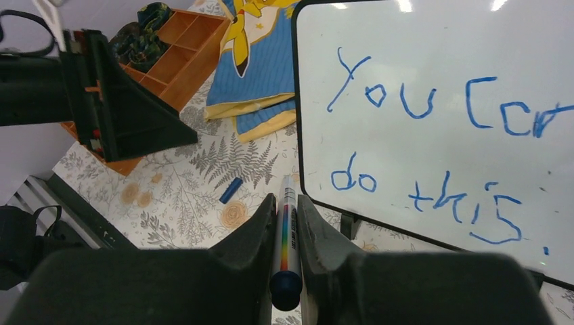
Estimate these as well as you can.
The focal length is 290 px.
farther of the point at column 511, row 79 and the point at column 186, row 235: point at column 186, row 235
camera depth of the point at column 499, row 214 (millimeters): 231
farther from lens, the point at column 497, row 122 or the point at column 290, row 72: point at column 290, row 72
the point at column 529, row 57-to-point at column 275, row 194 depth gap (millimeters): 213
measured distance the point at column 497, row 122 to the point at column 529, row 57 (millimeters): 44
